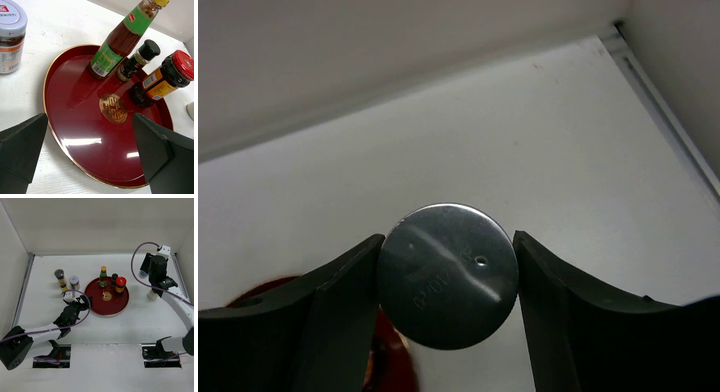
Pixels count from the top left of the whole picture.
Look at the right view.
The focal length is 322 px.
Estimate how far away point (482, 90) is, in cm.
48.8
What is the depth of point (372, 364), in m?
0.359
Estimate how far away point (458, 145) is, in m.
0.456
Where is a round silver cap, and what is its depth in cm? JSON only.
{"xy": [447, 281], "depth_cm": 11.7}
